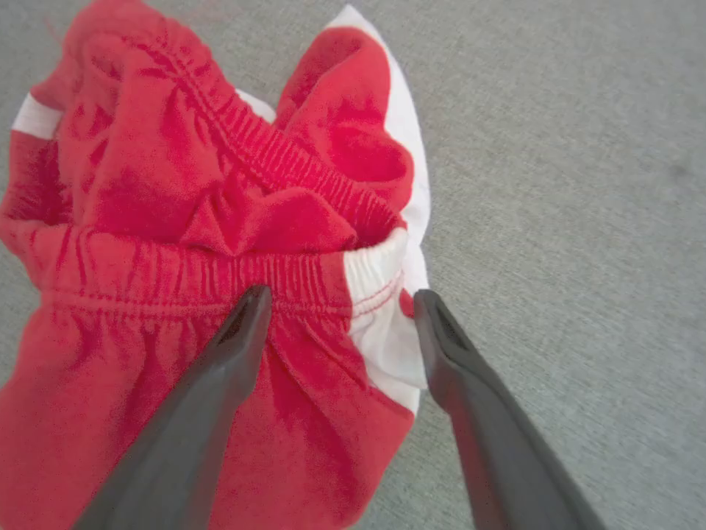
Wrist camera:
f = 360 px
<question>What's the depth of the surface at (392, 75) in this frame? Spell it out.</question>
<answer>Six inches</answer>
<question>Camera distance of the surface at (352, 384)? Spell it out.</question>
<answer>Five inches</answer>
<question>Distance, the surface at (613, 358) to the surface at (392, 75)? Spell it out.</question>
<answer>Five inches</answer>
